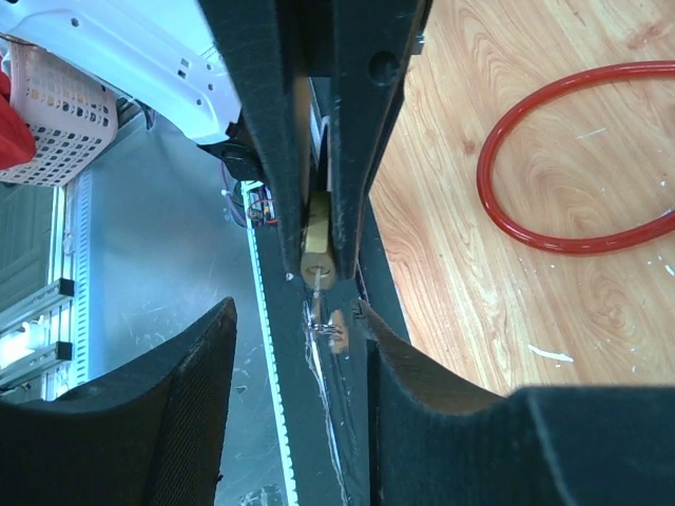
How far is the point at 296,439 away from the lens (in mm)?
464

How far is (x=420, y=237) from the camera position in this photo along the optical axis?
46.0cm

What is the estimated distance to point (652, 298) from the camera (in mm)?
353

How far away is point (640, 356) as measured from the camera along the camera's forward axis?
347 mm

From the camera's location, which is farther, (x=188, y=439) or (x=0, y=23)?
(x=0, y=23)

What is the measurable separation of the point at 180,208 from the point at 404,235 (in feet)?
1.171

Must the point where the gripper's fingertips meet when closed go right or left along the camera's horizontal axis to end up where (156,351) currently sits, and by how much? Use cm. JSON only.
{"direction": "left", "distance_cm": 2.4}

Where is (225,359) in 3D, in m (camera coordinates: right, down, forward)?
(-0.030, 0.028, 0.119)

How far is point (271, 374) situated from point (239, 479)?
0.115m

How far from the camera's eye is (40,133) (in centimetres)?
67.4

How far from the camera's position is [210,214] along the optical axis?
0.623m

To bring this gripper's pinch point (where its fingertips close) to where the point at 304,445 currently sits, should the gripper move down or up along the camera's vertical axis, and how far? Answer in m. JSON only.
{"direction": "down", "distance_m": 0.176}

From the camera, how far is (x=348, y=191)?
142mm

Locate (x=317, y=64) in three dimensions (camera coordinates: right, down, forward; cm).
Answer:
(-0.6, -6.0, 14.4)

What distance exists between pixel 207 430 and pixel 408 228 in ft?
1.274

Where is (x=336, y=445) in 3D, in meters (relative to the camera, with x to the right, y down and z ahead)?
(-0.001, 0.187, 0.442)

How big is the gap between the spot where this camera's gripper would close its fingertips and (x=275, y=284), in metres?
0.387

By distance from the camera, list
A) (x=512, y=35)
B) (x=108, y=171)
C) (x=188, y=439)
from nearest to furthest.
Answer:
(x=188, y=439)
(x=512, y=35)
(x=108, y=171)

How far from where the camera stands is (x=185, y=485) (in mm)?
82

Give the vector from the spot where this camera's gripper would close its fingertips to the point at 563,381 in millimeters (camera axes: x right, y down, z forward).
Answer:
(192, 82, 218)

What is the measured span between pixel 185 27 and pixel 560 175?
36.3 cm

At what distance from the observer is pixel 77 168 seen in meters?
0.804

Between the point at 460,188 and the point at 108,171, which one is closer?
the point at 460,188

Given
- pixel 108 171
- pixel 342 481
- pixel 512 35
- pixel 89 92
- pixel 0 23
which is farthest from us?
pixel 108 171

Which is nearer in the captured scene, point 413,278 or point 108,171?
point 413,278

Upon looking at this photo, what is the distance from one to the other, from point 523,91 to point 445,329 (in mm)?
243

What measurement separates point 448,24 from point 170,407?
0.542 m
